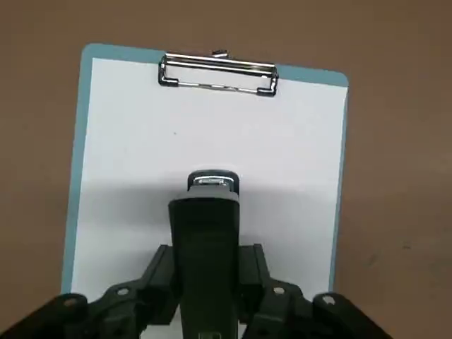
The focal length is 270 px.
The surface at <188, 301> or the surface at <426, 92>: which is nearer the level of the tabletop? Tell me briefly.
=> The surface at <426, 92> is lower.
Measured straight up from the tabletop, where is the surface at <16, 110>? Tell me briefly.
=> It's 0 millimeters up.
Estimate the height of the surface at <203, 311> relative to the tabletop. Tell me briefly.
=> Its height is 101 millimeters.
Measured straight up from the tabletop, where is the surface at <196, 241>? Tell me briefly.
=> Its height is 110 millimeters.
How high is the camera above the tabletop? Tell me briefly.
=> It's 226 millimeters up.
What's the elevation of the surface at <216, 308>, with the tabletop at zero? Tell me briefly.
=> It's 102 millimeters up.
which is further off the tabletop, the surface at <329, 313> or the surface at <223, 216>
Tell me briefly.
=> The surface at <329, 313> is higher.
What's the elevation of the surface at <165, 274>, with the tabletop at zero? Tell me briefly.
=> Its height is 108 millimeters.
